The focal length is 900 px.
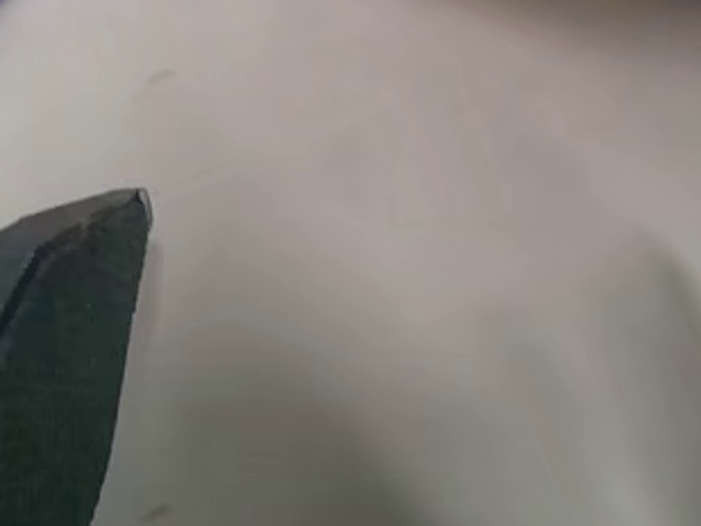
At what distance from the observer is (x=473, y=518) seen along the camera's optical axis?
0.105 metres

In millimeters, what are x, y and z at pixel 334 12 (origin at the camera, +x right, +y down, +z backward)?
(-3, -40, -141)

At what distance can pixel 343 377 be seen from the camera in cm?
11.1

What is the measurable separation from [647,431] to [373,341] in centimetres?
3.5

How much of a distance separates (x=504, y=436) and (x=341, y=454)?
0.065 ft

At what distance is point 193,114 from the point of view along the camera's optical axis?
5.08 inches

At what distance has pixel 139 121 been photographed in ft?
0.420

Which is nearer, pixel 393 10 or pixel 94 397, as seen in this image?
pixel 94 397

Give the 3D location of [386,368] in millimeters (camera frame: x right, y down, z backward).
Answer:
(5, 13, -113)

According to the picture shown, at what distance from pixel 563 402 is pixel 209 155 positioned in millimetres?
58

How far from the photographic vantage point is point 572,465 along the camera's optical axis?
0.108m

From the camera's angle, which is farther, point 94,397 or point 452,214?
point 452,214

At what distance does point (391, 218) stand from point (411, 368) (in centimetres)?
2.2

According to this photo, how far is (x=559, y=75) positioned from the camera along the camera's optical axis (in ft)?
0.449

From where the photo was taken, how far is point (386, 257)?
0.393 ft

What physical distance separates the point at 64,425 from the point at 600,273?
0.237 ft

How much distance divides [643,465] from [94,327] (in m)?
0.066

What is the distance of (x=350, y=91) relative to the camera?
0.437 feet

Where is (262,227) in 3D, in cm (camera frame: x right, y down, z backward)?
(-1.2, -0.5, -12.0)

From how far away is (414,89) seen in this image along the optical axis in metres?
0.134
